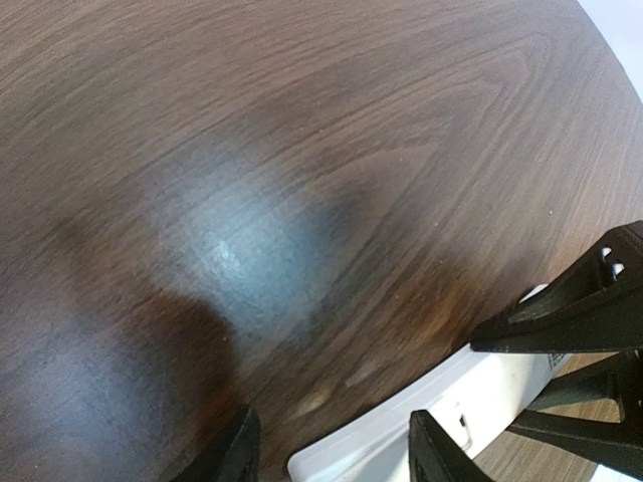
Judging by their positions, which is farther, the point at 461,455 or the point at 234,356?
the point at 234,356

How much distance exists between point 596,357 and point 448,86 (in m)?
0.20

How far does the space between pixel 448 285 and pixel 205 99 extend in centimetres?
12.0

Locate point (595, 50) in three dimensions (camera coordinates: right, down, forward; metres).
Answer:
(0.325, -0.245, 0.276)

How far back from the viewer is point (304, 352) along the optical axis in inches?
4.34

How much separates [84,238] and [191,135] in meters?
0.05

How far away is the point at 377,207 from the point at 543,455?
173 millimetres

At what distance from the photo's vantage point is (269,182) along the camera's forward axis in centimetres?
11.5

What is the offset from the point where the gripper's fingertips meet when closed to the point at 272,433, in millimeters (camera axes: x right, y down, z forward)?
(-20, 9, 9)

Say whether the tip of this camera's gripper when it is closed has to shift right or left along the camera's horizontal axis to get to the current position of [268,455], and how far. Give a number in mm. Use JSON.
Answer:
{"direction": "left", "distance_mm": 22}

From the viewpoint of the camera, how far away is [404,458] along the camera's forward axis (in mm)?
93

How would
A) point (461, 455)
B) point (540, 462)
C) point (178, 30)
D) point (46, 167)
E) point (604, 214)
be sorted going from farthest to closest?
point (604, 214) → point (540, 462) → point (178, 30) → point (46, 167) → point (461, 455)

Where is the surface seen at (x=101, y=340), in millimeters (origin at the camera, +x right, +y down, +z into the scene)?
(-72, 28, 88)

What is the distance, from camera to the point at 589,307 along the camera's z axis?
80 millimetres

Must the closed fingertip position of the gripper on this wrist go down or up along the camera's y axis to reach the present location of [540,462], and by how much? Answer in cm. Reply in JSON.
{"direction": "down", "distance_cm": 7.0}

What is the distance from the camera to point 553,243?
167mm

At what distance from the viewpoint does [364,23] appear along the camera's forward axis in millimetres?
142

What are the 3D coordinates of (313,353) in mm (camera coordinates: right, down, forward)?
(-6, 35, 111)

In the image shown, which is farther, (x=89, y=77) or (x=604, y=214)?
(x=604, y=214)

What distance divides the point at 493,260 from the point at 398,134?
0.239 feet

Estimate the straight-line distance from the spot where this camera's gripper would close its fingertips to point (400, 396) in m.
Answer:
0.03

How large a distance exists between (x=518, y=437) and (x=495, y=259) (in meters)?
0.10

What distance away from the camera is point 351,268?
0.395ft

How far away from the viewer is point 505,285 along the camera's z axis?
147mm

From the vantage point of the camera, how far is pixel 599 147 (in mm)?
217

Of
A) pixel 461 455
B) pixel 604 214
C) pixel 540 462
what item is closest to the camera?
pixel 461 455

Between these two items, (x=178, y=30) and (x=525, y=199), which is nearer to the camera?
(x=178, y=30)
